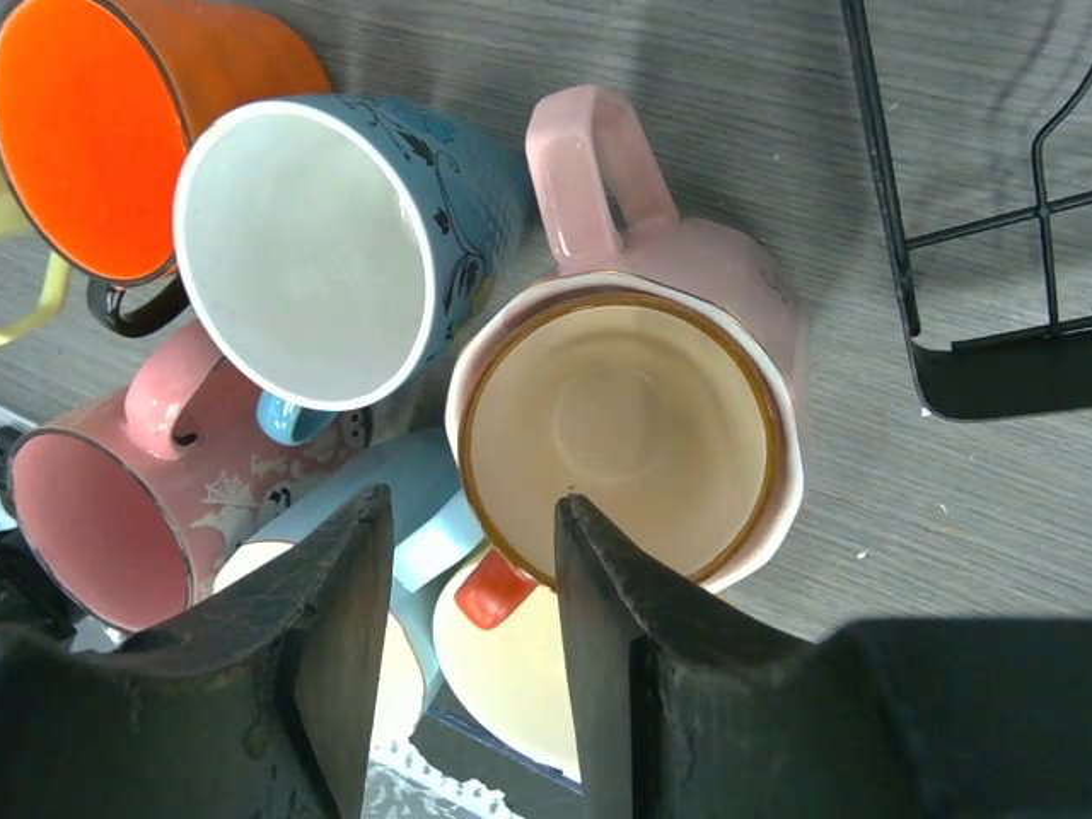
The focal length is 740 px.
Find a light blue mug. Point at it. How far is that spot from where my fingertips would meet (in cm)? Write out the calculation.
Where the fingertips would meet: at (471, 508), depth ≈ 14.9 cm
Light blue mug: at (357, 203), depth ≈ 19.7 cm
Forward = object depth - fingertip depth = 19.7 - 14.9 = 4.8 cm
Right of the fingertips ≈ -3.1 cm
Down from the fingertips ≈ -7.5 cm
Total distance = √(forward² + right² + down²) = √(4.8² + (-3.1)² + (-7.5)²) = 9.4 cm
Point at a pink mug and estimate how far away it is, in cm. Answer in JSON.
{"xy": [151, 478], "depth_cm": 23.7}
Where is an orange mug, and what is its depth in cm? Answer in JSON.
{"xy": [115, 72], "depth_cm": 23.5}
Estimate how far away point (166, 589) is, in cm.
27.5
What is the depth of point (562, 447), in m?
0.156
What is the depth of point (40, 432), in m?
0.247
